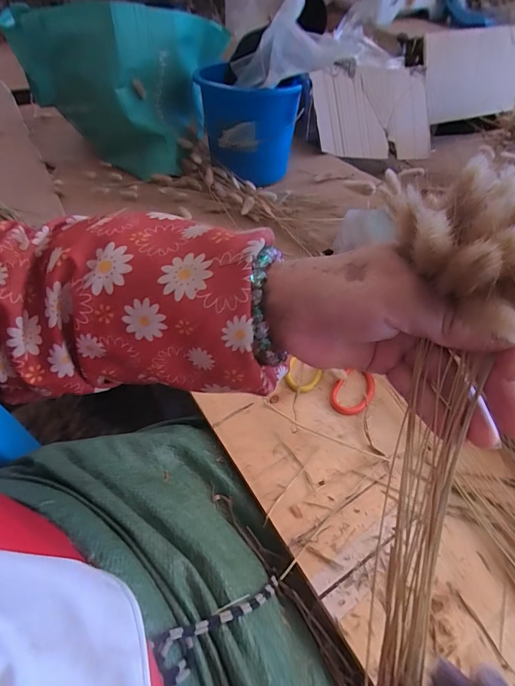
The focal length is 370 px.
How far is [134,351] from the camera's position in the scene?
21.1 cm

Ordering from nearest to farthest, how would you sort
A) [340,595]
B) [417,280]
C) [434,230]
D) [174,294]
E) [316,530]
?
[434,230] < [417,280] < [174,294] < [340,595] < [316,530]

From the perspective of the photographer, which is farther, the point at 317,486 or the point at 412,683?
the point at 317,486

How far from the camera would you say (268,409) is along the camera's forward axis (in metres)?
0.461

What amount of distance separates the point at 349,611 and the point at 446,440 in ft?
0.779

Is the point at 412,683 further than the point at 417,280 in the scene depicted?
Yes

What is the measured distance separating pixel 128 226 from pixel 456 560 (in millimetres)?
412

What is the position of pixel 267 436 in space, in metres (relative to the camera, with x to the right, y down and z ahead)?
(0.012, 0.109, 0.435)

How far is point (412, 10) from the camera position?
132.5cm

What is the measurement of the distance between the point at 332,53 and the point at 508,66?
1081 millimetres

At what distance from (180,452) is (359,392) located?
23.6cm

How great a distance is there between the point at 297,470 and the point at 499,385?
0.909 feet

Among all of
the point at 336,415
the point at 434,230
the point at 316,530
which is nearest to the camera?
the point at 434,230

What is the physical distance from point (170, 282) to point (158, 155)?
0.709 m

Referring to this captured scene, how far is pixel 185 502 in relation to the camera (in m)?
0.369

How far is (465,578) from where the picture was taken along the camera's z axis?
35.0 centimetres

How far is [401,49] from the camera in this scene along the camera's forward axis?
1.230m

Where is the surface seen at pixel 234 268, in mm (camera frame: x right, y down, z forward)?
(-11, -37, 184)

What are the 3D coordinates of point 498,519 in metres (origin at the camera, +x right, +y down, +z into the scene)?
(0.248, 0.182, 0.383)

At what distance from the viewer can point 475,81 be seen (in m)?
1.285

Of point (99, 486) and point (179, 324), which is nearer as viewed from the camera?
point (179, 324)

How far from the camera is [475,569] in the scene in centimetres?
35.7

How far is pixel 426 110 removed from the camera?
1184mm
